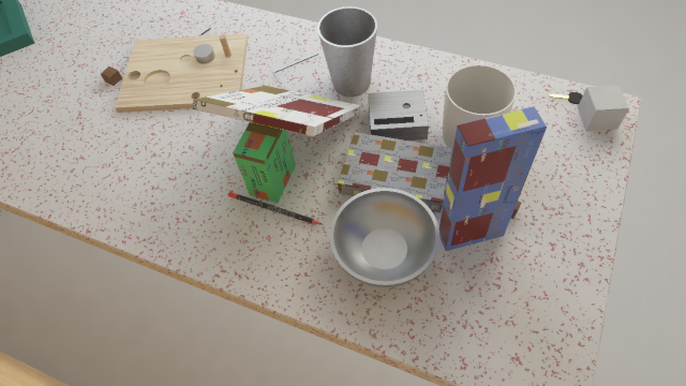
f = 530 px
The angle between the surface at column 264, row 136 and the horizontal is 0°.
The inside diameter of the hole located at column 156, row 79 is 4.4 cm.
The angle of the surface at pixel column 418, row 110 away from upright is 89°.
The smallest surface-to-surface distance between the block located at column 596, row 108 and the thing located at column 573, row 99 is 0.7 cm.
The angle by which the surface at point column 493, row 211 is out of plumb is 0°.
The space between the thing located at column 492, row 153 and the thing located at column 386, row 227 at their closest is 0.7 cm.
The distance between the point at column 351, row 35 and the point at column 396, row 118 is 15.4 cm.
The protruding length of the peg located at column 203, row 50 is 1.5 cm.
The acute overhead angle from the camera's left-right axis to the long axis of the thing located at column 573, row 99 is 12°.
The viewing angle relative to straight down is 33°.
